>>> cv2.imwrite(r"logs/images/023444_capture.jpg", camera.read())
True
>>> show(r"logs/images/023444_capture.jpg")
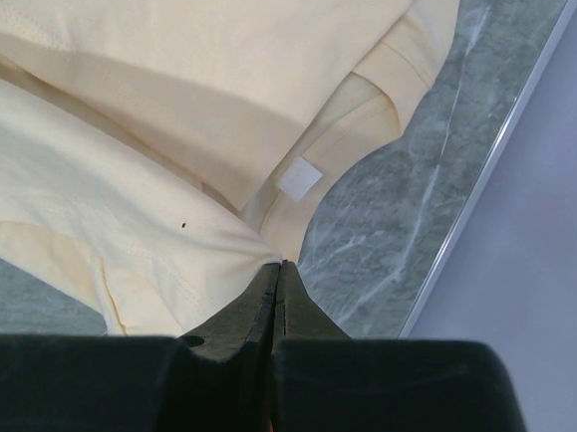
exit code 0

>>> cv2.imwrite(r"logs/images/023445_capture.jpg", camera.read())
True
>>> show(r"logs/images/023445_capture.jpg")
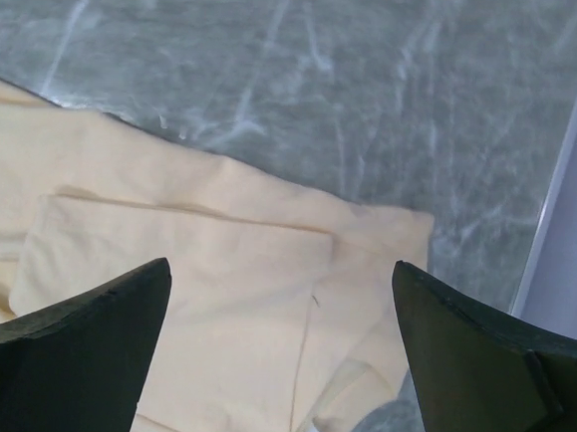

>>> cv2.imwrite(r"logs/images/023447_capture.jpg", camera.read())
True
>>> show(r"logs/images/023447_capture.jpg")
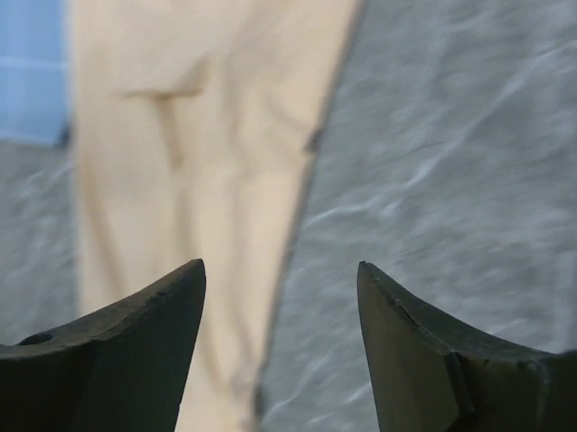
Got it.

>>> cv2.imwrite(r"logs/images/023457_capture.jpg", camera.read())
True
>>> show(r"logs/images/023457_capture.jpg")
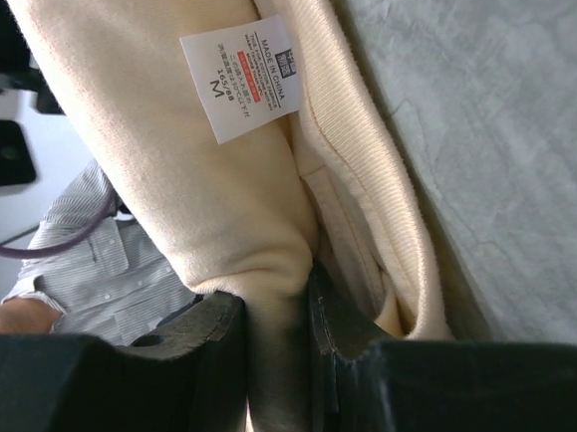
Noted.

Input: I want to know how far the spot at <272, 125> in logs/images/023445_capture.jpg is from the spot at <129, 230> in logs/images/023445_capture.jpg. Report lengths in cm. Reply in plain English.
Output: Straight-line distance, the spot at <272, 125> in logs/images/023445_capture.jpg to the spot at <129, 230> in logs/images/023445_capture.jpg: 12.1 cm.
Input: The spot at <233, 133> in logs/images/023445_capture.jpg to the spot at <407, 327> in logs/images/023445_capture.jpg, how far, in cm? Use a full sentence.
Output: The actual distance between the spot at <233, 133> in logs/images/023445_capture.jpg and the spot at <407, 327> in logs/images/023445_capture.jpg is close to 18.8 cm.
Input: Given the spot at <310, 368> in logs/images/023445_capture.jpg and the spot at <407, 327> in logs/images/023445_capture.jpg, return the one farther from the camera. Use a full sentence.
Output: Checking the spot at <310, 368> in logs/images/023445_capture.jpg against the spot at <407, 327> in logs/images/023445_capture.jpg, the farther from the camera turns out to be the spot at <310, 368> in logs/images/023445_capture.jpg.
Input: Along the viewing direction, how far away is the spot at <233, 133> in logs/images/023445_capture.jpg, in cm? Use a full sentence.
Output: The spot at <233, 133> in logs/images/023445_capture.jpg lies at roughly 27.3 cm from the camera.
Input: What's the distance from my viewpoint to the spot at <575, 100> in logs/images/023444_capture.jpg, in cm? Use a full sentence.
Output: Along the camera's viewing axis, the spot at <575, 100> in logs/images/023444_capture.jpg is 29.7 cm out.
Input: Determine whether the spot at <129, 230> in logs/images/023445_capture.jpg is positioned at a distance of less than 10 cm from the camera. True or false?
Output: false
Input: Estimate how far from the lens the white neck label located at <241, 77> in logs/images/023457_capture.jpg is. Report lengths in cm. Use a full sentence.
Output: The distance between the lens and the white neck label located at <241, 77> in logs/images/023457_capture.jpg is 10.6 cm.
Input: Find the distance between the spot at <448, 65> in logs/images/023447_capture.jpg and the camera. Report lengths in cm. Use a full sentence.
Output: The distance from the camera to the spot at <448, 65> in logs/images/023447_capture.jpg comes out to 30.9 cm.
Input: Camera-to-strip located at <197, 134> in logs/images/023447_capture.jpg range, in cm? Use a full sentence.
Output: The strip located at <197, 134> in logs/images/023447_capture.jpg is at a depth of 36.2 cm.
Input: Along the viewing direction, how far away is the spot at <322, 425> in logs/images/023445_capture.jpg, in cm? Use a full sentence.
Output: The spot at <322, 425> in logs/images/023445_capture.jpg is at a depth of 32.1 cm.
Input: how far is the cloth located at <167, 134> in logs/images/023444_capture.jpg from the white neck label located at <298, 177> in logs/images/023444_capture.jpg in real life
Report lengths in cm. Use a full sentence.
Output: The real-world distance between the white neck label located at <298, 177> in logs/images/023444_capture.jpg and the cloth located at <167, 134> in logs/images/023444_capture.jpg is approximately 8.3 cm.
